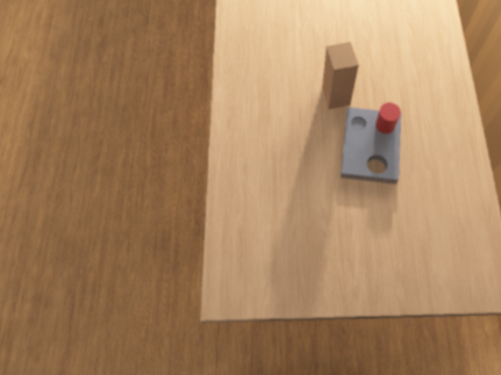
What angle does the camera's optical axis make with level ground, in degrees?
About 68 deg
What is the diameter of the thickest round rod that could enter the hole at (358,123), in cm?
About 3 cm
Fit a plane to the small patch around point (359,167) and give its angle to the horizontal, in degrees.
About 0 deg
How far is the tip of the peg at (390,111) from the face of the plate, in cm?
About 6 cm
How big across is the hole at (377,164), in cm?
About 4 cm
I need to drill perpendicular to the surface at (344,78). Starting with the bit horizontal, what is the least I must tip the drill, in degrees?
About 0 deg
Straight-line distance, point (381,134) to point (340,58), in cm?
About 19 cm
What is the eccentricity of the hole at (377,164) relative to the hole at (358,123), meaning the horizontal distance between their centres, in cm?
About 10 cm
